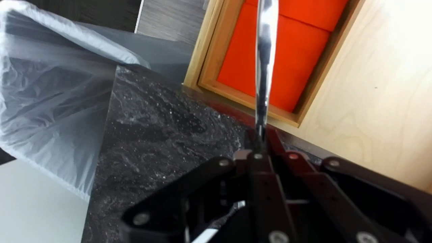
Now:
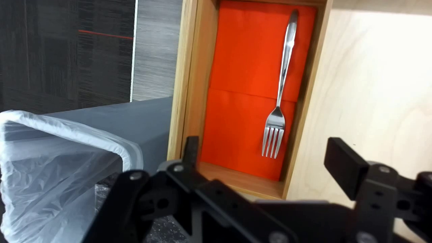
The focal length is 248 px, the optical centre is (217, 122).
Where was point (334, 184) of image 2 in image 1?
[345, 125]
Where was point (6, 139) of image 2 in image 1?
[7, 31]
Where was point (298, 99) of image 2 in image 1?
[334, 29]
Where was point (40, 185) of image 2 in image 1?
[35, 92]
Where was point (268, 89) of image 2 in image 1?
[306, 14]
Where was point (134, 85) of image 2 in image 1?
[140, 21]
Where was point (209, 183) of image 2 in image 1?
on the gripper
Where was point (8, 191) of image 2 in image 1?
[2, 89]
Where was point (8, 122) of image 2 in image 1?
[11, 11]
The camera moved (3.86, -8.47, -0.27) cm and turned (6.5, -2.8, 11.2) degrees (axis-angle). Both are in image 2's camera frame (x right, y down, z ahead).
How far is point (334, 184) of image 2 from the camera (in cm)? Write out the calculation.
In image 1: (345, 125)
Lens distortion: small
With the camera's turn undone = (345, 125) rotated by (-6.5, 2.8, -11.2) degrees = (362, 127)
Shift in y = 127 - 184 = -57 px
Pixels from centre = 127 - 122 = 5 px
Depth = (focal length × move down - pixels from centre × move ahead) / shift = (248 × (-8.47) - 5 × (-0.27)) / (-57) = (-2100.56 - (-1.35)) / (-57) = -2099.21 / (-57) = 36.8 cm
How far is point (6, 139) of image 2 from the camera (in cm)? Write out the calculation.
In image 1: (7, 31)
Lens distortion: small
With the camera's turn undone = (7, 31) rotated by (-6.5, 2.8, -11.2) degrees = (22, 103)
Shift in y = 103 - 139 = -36 px
Pixels from centre = 103 - 122 = -19 px
Depth = (focal length × move down - pixels from centre × move ahead) / shift = (248 × (-8.47) - (-19) × (-0.27)) / (-36) = (-2100.56 - 5.13) / (-36) = -2105.69 / (-36) = 58.5 cm
